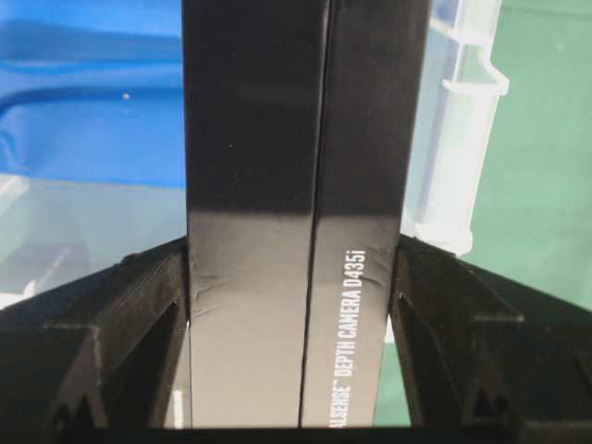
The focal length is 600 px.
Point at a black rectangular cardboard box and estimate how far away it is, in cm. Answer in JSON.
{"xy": [253, 53], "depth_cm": 12.5}
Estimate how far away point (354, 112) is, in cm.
13.0
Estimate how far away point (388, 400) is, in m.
0.526
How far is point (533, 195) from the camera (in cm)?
45.0
